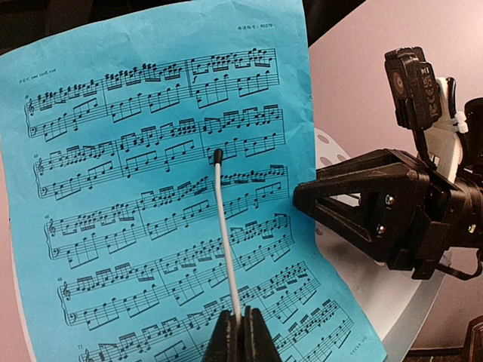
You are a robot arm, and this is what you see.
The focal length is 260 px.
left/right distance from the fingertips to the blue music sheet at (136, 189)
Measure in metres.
0.066 meters to the left
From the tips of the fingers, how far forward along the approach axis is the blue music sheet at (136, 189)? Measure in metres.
~0.079 meters
